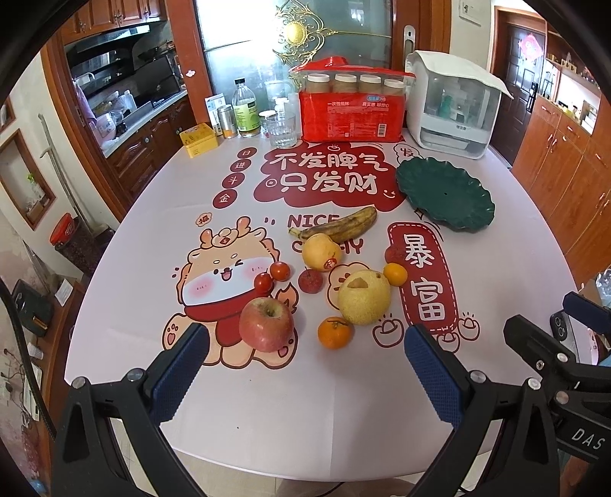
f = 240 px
### Quick one: depth of pixel (x=282, y=211)?
17.2 inches

### How much distance lies between pixel (x=249, y=367) and pixel (x=247, y=308), point to point?
3.2 inches

### Pixel (x=282, y=211) and pixel (x=279, y=350): distance?
10.0 inches

### Is pixel (x=469, y=107) located more distant from the camera compared to pixel (x=249, y=367)? Reply YES or NO.
YES

### Tell me how far it is between pixel (x=176, y=164) and pixel (x=469, y=107).
34.7 inches

### distance from camera to pixel (x=176, y=164)?
24.1 inches

### checking depth order, pixel (x=260, y=403) or pixel (x=279, y=350) nearer the camera?
pixel (x=260, y=403)

